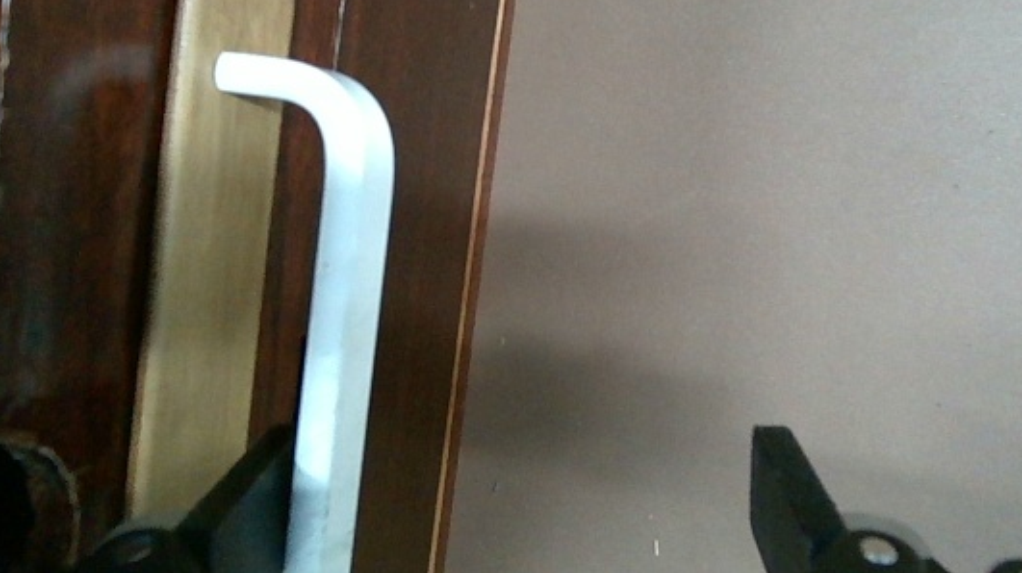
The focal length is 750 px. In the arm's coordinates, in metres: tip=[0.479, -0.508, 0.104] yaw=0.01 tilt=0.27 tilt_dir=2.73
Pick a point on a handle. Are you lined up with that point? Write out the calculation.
Handle: pixel (357, 195)
Spot straight below the gripper: (627, 358)
Gap right in the picture ≈ -0.015 m
Gap up in the picture ≈ 0.060 m
Picture right, in the arm's axes = (cos(yaw), sin(yaw)) = (cos(0.01), sin(0.01)) = (1.000, 0.010)
Picture up, in the arm's axes = (-sin(yaw), cos(yaw)) = (-0.010, 1.000)
Move = gap right * picture right + gap up * picture up = -0.015 * (1.000, 0.010) + 0.060 * (-0.010, 1.000) = (-0.016, 0.060) m
Target = tip + move = (0.479, -0.508) + (-0.016, 0.060) = (0.463, -0.448) m
Distance to move = sqrt((-0.016)^2 + 0.060^2) = 0.062 m
Lined up (within 0.02 m)? 0.062 >= 0.02, so no
